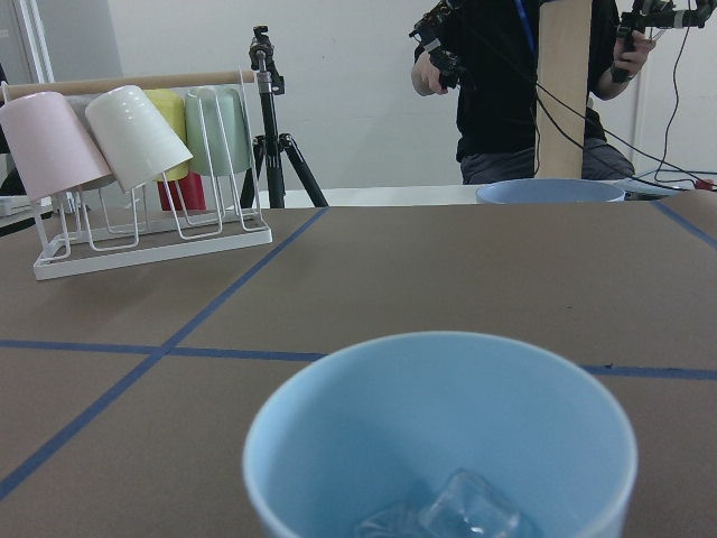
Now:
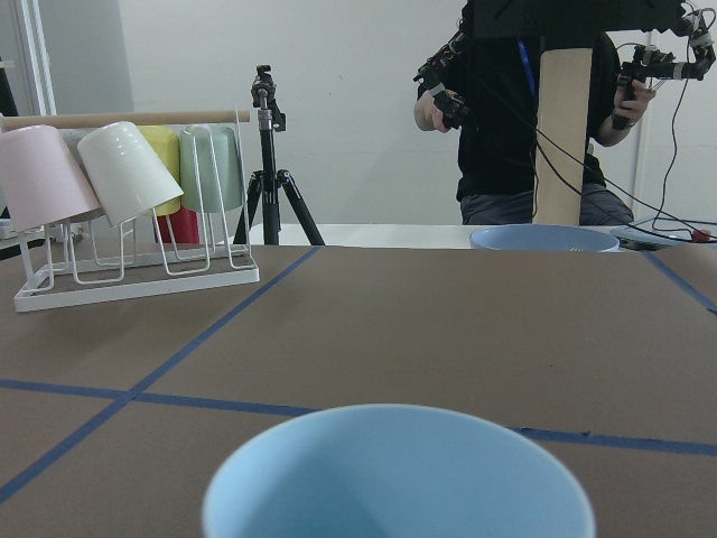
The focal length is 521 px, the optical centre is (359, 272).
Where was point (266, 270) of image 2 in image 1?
[278, 231]
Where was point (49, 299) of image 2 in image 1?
[68, 267]
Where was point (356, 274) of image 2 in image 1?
[368, 231]
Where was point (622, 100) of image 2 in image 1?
[621, 52]
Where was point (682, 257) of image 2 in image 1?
[689, 203]
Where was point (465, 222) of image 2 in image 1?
[466, 182]
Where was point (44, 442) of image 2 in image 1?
[86, 395]
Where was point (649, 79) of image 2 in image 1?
[649, 28]
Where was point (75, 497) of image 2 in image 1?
[125, 441]
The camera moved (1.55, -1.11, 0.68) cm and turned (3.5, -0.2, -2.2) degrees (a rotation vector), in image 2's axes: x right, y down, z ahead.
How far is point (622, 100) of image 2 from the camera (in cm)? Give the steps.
Match in image 1: (621, 52)
Lens distortion: small
Without the rotation = (621, 52) rotated by (-3.5, 0.2, 2.2) degrees = (625, 98)
Disparity in x = 625 - 622 = 3 px, too small to triangulate
Estimated depth ≈ 129.2 cm
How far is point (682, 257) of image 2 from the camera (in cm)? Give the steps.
Match in image 1: (689, 203)
Lens distortion: small
Without the rotation = (689, 203) rotated by (-3.5, 0.2, 2.2) degrees = (692, 248)
Disparity in x = 692 - 682 = 10 px
Pixels from centre = 692 - 359 = 333 px
Depth = (focal length × move right - pixels from centre × move ahead) / disparity = (521 × 1.55 - 333 × 0.68) / 10 = (807.55 - 226.44) / 10 = 581.11 / 10 = 58.1 cm
